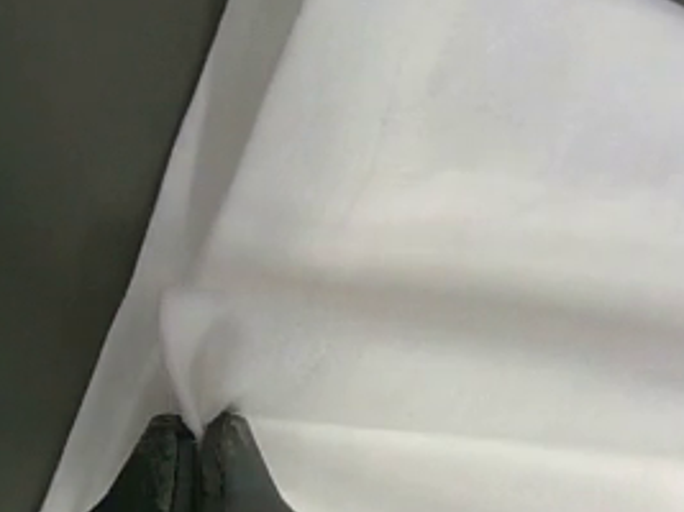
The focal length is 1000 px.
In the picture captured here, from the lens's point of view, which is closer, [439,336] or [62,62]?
[62,62]

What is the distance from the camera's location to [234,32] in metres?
0.14

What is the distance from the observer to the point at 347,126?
0.15 m

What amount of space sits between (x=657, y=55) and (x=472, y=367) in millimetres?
58

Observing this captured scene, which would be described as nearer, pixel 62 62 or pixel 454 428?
pixel 62 62

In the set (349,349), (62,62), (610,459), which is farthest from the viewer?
(610,459)

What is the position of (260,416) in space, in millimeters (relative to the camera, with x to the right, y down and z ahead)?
(-13, 25, 156)

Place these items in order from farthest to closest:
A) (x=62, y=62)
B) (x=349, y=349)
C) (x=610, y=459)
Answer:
1. (x=610, y=459)
2. (x=349, y=349)
3. (x=62, y=62)

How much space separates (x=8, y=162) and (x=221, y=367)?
4.4cm

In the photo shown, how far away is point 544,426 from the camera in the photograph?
17.9cm

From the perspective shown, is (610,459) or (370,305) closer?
(370,305)

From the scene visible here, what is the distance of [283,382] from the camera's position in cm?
15.6

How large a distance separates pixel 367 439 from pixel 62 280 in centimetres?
5.7

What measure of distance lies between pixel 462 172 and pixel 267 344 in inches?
1.60

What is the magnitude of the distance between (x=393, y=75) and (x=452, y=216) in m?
0.03

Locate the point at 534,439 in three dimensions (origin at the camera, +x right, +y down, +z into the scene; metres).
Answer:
(0.033, 0.032, 0.179)

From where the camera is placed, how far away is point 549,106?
16.3 cm

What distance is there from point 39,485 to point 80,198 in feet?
0.15

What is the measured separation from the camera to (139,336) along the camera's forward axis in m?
0.15

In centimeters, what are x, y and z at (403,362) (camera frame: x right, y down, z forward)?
(0.9, 1.7, 16.4)

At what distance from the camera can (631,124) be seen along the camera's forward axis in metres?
0.17

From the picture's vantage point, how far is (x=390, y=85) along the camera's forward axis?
0.497ft

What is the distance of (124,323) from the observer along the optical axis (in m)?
0.15
